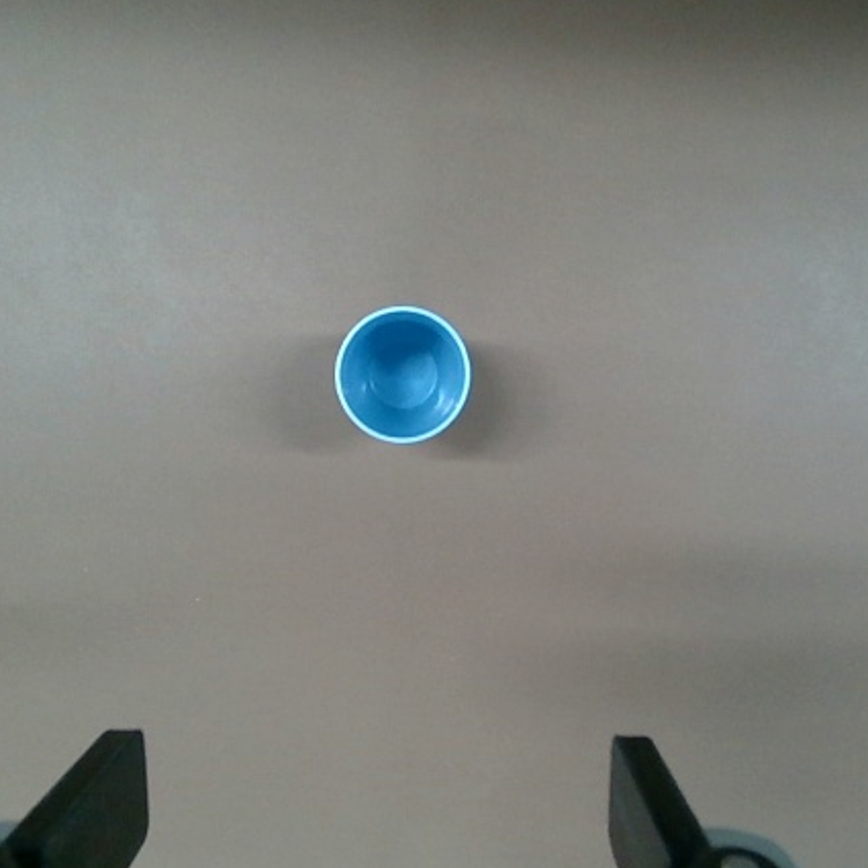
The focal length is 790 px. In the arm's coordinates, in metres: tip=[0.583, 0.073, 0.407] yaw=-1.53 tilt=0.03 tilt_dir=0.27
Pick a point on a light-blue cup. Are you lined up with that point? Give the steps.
Light-blue cup: at (403, 360)
Where the gripper would land: (422, 501)
Error right in the image ≈ -0.012 m
Error up in the image ≈ 0.101 m
Image right, in the arm's axes = (cos(yaw), sin(yaw)) = (cos(-1.53), sin(-1.53)) = (0.041, -0.999)
Image up, in the arm's axes = (-sin(yaw), cos(yaw)) = (0.999, 0.041)
Move = error right × image right + error up × image up = -0.012 × (0.041, -0.999) + 0.101 × (0.999, 0.041) = (0.100, 0.016) m
Goal = tip + move = (0.583, 0.073) + (0.100, 0.016) = (0.683, 0.089) m
Length of the move = √(0.100² + 0.016²) = 0.101 m
Lined up (within 0.02 m)? 0.101 ≥ 0.02, so no
